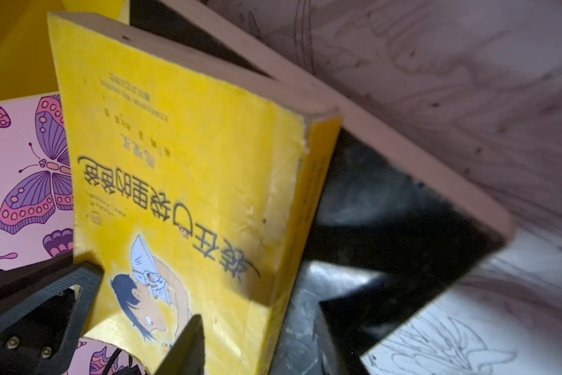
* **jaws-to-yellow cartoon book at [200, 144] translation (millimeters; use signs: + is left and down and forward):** [18, -56, 21]
